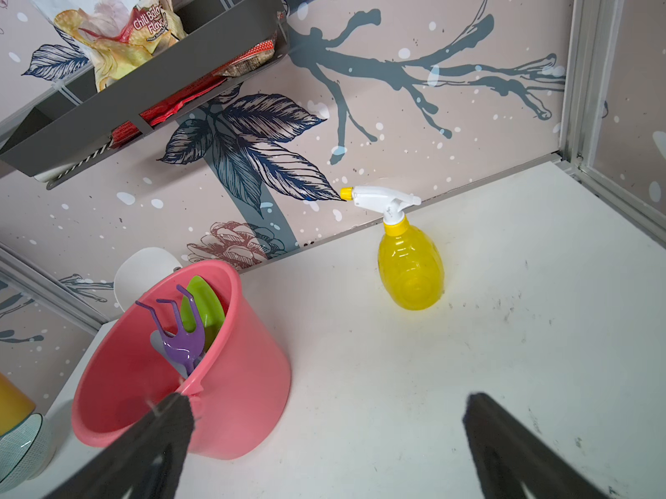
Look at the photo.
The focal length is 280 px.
(1) How far must I push the gripper forward so the fingertips line up with the pink bucket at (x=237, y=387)? Answer in a sentence.
Solution: The pink bucket is 14.8 cm ahead.
(2) State the lateral offset of the pink bucket with respect to the gripper tips. Tell me briefly.
Solution: Probably 10.2 cm to the left.
(3) Estimate the distance from the fingertips to the yellow spray bottle. Tell me briefly.
Solution: Something like 28.7 cm.
